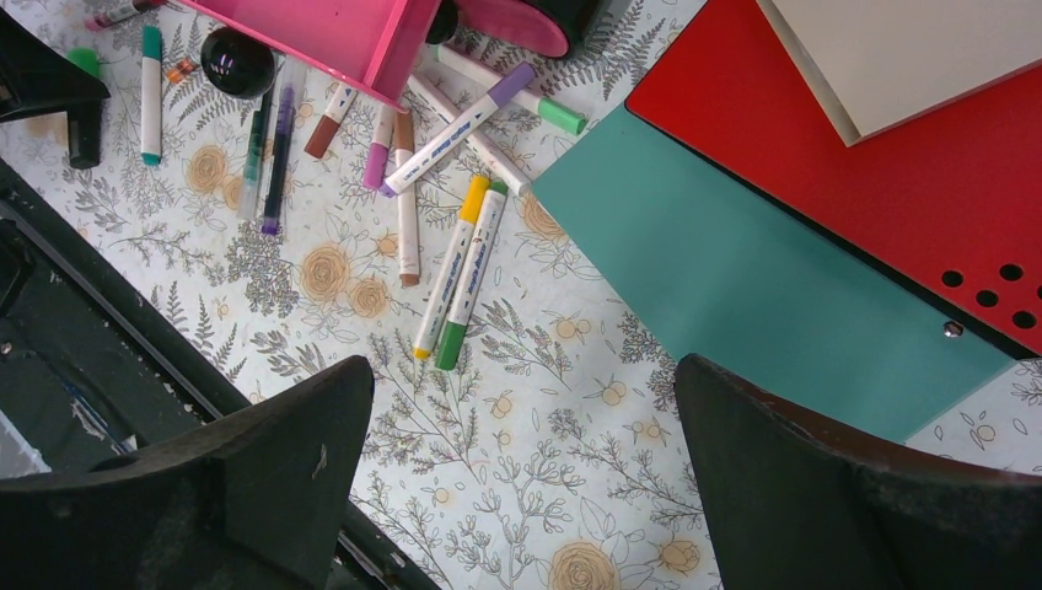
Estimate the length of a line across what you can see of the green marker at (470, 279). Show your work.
Real span ≈ 12.5 cm
Endpoints: (442, 369), (501, 181)
Span in pixels = sqrt((501 - 442)^2 + (369 - 181)^2) = 197 px
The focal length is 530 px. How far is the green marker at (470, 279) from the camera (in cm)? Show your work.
Distance = focal length * real span / span in pixels = 530 * 12.5 / 197 = 33.6 cm
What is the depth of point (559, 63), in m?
0.343
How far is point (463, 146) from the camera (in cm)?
35.5
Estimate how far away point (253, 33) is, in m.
0.234
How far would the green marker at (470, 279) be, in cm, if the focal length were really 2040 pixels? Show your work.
Distance = focal length * real span / span in pixels = 2040 * 12.5 / 197 = 129.4 cm
